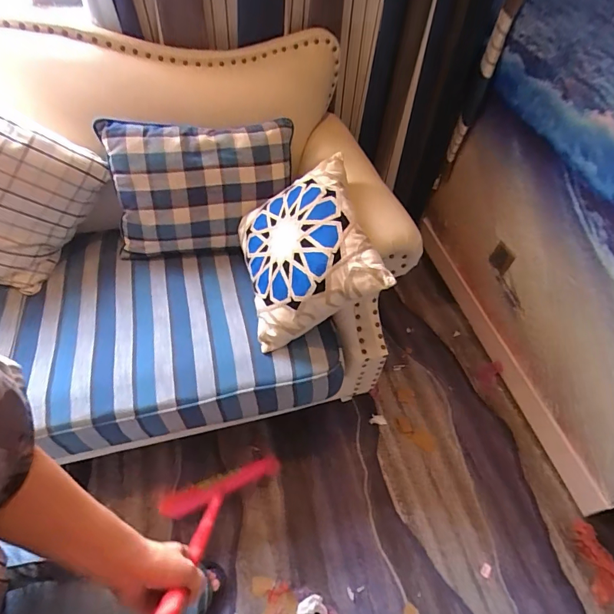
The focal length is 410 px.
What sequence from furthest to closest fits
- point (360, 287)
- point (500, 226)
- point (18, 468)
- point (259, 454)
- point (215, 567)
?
point (500, 226) > point (259, 454) > point (215, 567) > point (360, 287) > point (18, 468)

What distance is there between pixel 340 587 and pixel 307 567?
9.8cm

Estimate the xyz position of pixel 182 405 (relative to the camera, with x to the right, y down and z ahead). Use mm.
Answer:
(-292, 231, 962)

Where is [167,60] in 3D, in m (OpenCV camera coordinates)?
(-0.388, -0.684, 1.134)

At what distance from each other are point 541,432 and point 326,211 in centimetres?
105.7

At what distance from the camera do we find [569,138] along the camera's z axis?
1125mm

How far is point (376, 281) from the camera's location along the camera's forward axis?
2.935ft

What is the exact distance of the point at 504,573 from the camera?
3.670 ft

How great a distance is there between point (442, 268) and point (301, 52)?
39.05 inches

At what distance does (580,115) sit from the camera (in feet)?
3.638

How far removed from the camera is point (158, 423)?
989 mm

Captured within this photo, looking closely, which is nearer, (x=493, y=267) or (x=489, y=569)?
(x=489, y=569)

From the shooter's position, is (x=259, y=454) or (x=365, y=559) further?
(x=259, y=454)

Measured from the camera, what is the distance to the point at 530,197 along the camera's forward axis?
136.0 centimetres

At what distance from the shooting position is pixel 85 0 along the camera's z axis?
1.089m

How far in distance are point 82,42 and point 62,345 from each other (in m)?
0.791

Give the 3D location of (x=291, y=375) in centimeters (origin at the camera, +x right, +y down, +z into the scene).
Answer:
(-3.9, 16.9, 101.3)

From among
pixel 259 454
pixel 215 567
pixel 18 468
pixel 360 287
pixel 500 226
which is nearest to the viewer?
pixel 18 468

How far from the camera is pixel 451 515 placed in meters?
1.209

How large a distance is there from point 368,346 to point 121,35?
3.501 feet

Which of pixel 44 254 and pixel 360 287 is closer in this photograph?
pixel 360 287

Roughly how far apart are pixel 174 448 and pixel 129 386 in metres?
0.401

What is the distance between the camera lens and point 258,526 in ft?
3.778
